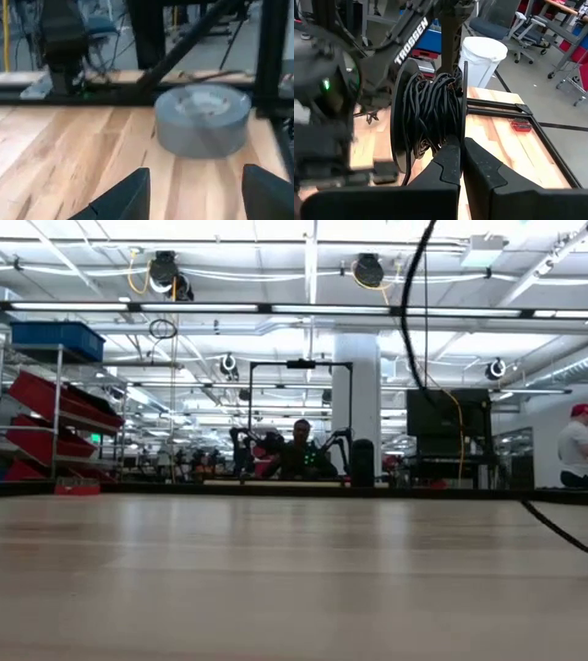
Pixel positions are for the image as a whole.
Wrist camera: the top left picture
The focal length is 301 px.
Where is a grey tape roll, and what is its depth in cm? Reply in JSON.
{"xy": [202, 120], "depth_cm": 40.5}
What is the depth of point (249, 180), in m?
0.10
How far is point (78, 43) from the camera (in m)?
0.51
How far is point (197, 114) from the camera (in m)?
0.43
